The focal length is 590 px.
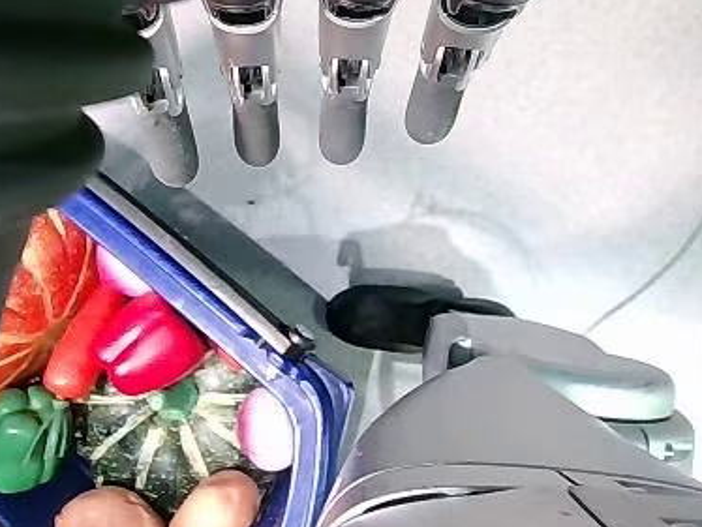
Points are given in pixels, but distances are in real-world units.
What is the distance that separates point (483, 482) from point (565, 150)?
55.7 cm

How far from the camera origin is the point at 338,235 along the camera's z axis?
0.672 metres

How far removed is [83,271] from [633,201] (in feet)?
1.739

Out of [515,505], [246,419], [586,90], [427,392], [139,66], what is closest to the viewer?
[139,66]

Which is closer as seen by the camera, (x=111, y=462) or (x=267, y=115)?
(x=267, y=115)

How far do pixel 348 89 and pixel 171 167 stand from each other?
57 millimetres

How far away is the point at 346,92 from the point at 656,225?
544 millimetres

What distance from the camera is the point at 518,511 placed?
15.3 centimetres

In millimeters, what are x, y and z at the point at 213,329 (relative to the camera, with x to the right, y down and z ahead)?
(-78, 37, 323)

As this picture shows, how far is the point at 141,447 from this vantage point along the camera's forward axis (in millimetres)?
503

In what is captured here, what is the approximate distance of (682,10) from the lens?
2.051 ft

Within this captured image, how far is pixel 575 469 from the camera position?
17.8 cm

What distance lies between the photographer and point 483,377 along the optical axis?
0.239 meters

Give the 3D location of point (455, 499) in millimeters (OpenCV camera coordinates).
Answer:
(26, 61, 153)

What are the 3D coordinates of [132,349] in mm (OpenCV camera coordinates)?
(-180, 71, 466)

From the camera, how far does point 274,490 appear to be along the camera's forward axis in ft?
1.629

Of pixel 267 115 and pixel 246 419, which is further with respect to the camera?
pixel 246 419

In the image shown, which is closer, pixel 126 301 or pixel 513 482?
pixel 513 482

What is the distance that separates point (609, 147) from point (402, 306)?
0.855ft

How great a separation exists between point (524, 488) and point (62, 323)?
0.412 m

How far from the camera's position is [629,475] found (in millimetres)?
177

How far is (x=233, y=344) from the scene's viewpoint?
321 millimetres

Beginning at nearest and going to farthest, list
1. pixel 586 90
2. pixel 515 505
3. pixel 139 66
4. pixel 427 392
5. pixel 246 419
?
pixel 139 66 → pixel 515 505 → pixel 427 392 → pixel 246 419 → pixel 586 90
